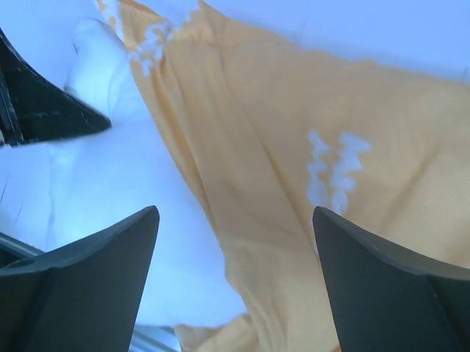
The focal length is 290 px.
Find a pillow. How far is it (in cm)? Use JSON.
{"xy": [110, 174], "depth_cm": 27.1}
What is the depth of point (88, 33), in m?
0.31
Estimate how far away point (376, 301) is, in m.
0.08
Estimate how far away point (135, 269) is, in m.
0.12
